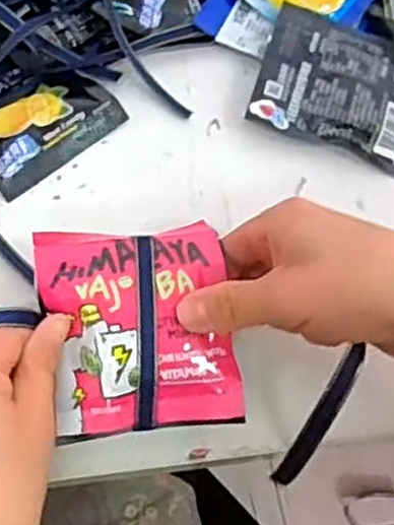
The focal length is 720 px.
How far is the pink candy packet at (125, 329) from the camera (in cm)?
33.6
